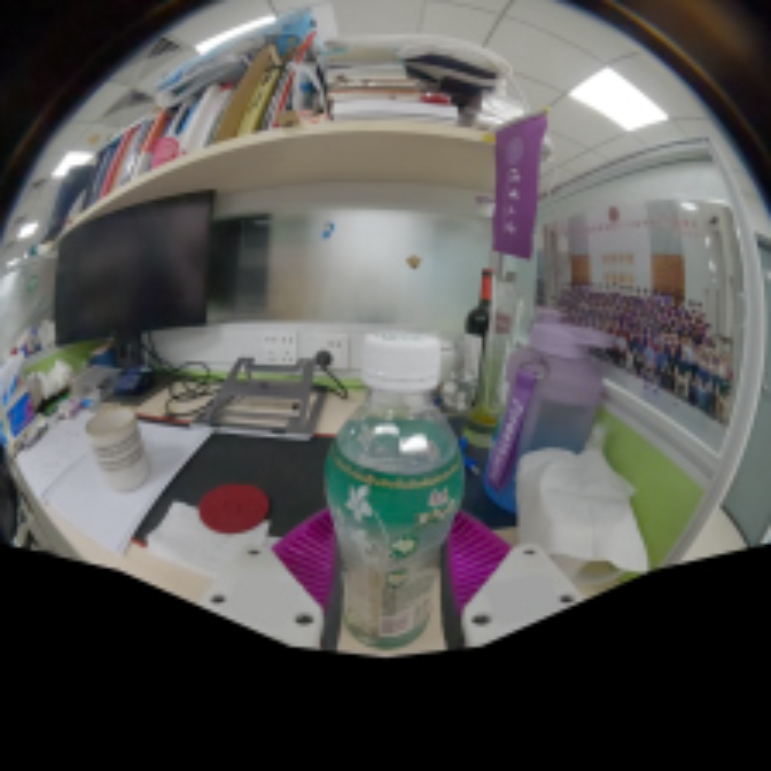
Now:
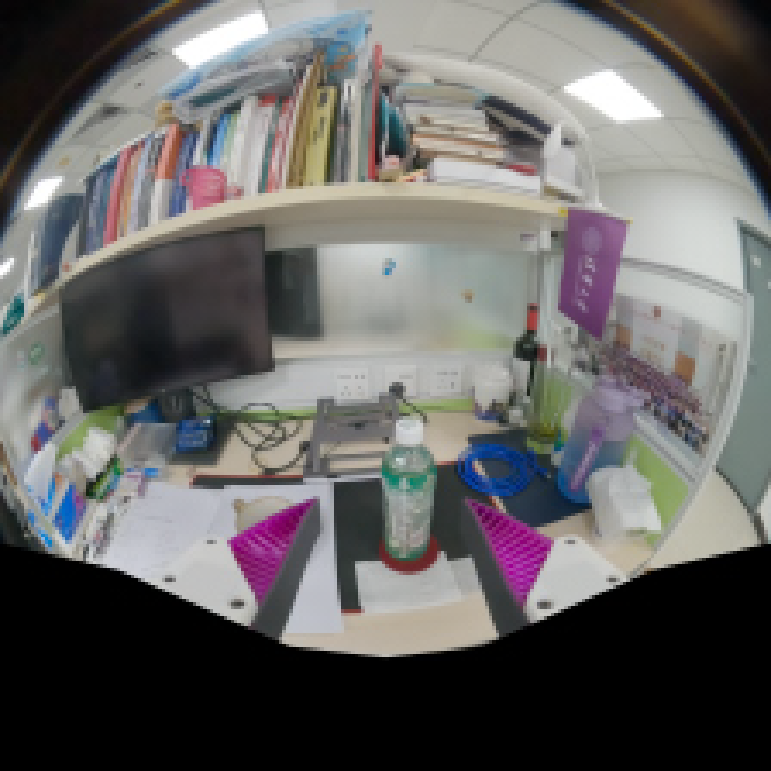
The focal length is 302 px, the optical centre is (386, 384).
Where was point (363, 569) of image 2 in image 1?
[176, 510]
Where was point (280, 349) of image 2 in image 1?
[219, 309]
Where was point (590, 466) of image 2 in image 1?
[517, 444]
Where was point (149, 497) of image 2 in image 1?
[77, 420]
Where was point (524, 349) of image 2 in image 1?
[477, 322]
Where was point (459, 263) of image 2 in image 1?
[404, 227]
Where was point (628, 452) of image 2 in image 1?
[591, 430]
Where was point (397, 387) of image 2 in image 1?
[324, 356]
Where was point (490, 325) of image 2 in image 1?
[441, 298]
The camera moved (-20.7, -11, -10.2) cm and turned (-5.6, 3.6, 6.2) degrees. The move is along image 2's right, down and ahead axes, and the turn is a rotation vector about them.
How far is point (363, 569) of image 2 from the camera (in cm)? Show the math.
In image 1: (176, 510)
Lens distortion: too large to triangulate
Depth: about 35.7 cm
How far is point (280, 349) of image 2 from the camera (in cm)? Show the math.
In image 1: (219, 309)
Lens distortion: too large to triangulate
Depth: about 68.7 cm
